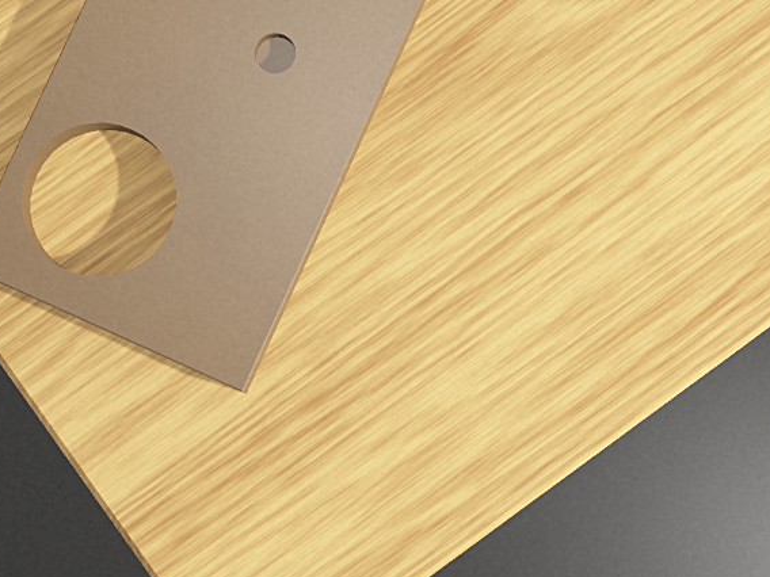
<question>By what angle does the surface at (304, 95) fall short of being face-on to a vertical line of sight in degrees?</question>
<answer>0</answer>
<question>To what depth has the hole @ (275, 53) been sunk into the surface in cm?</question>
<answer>0.4</answer>
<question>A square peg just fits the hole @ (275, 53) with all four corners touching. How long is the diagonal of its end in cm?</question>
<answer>1.1</answer>
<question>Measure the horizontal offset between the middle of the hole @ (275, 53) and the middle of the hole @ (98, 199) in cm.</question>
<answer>6.2</answer>
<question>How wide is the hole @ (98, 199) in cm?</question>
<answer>4.2</answer>
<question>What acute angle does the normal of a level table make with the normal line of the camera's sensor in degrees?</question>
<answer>6</answer>
